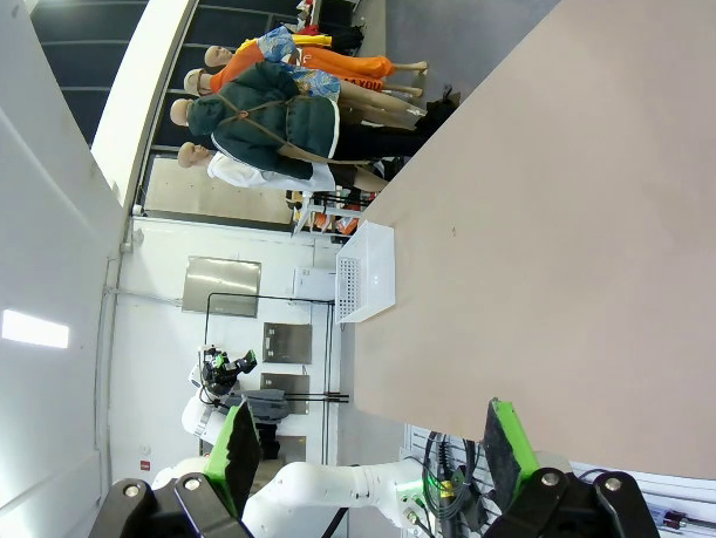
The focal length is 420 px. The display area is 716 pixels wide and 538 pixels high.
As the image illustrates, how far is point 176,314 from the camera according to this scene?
3872 mm

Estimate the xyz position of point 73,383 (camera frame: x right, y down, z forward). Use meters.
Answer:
(-2.175, 0.856, 2.665)

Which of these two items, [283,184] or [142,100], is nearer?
[283,184]

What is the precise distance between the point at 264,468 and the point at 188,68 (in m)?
4.45

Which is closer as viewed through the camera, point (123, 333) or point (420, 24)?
point (420, 24)

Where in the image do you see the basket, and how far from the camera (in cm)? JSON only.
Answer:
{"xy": [367, 271], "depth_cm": 115.4}

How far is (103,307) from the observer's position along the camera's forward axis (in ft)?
11.14

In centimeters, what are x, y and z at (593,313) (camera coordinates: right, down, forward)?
(26.1, 4.8, 42.3)

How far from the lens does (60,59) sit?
11.468 ft

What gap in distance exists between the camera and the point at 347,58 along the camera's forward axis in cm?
279.7

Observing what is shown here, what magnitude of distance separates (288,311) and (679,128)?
13.389ft

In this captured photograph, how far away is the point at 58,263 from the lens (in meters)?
2.35

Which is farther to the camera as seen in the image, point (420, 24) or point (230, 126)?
point (420, 24)

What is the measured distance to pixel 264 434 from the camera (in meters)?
3.85

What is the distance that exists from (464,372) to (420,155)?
487 mm

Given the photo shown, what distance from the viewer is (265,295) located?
4199 millimetres

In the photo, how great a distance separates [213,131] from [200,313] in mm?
2441

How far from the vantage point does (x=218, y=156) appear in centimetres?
229.8
